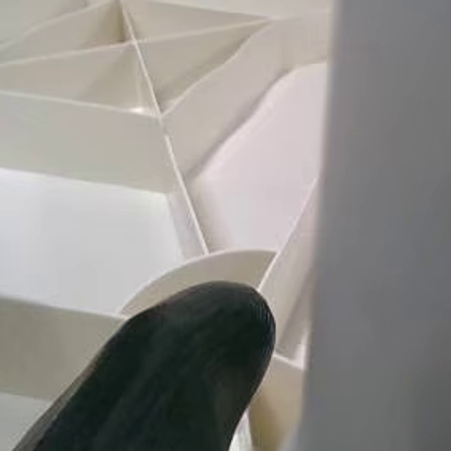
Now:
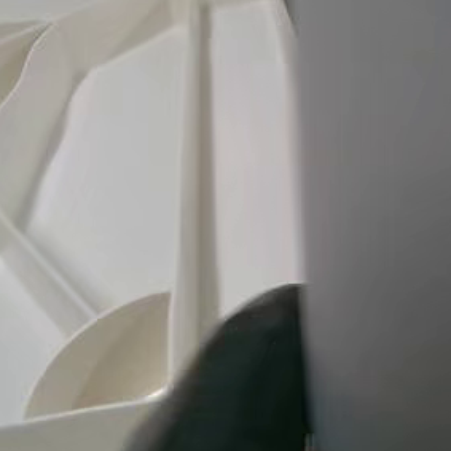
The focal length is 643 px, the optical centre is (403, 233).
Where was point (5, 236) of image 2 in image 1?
[171, 178]
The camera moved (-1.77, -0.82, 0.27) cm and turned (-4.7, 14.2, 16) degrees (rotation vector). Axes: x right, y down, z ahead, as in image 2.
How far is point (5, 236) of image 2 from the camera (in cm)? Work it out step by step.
Same point in image 1: (171, 178)
Lens distortion: small
With the camera's turn undone = (171, 178) rotated by (4.7, -14.2, -16) degrees = (-47, 214)
Parallax in x = -47 - 5 = -52 px
Pixels from centre = -47 - 403 = -450 px
Depth = (focal length * move right - pixels from centre * move ahead) / parallax = (643 * (-1.77) - (-450) * 0.27) / (-52) = (-1138.11 - (-121.5)) / (-52) = -1016.61 / (-52) = 19.6 cm
